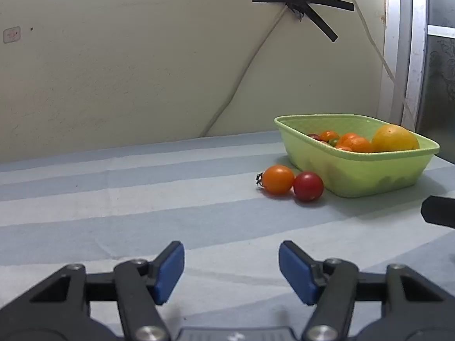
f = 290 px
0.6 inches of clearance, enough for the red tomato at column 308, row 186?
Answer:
No
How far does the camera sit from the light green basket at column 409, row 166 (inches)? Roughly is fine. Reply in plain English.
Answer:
The light green basket at column 409, row 166 lies at roughly 11 inches from the camera.
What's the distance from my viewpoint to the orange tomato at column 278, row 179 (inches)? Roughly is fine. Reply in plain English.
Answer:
In this image, the depth of the orange tomato at column 278, row 179 is roughly 11 inches.
